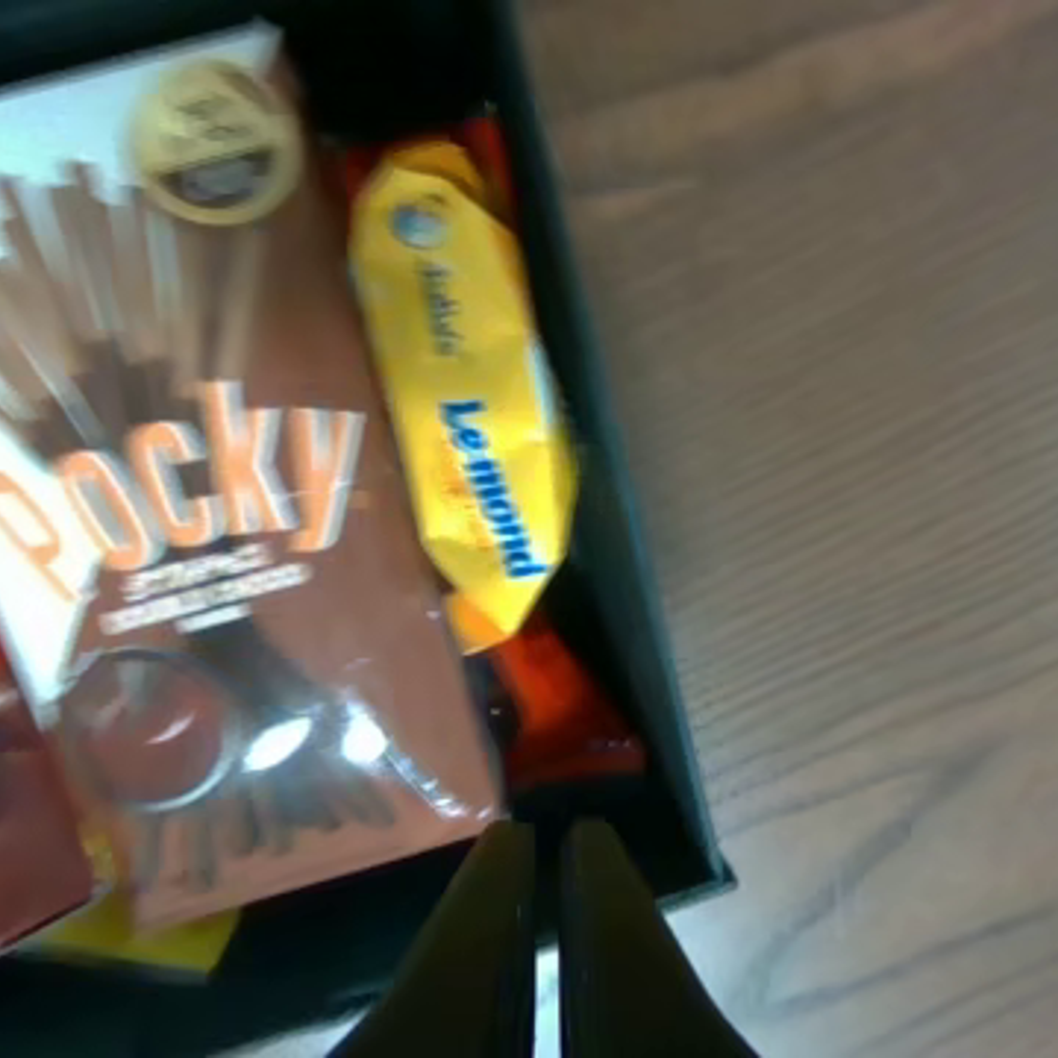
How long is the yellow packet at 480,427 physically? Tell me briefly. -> The actual length of the yellow packet at 480,427 is close to 3.1 inches.
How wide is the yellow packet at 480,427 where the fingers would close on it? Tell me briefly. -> In reality, the yellow packet at 480,427 is 1.1 inches wide.
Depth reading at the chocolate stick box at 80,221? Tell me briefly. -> The range from the camera to the chocolate stick box at 80,221 is 5.9 inches.
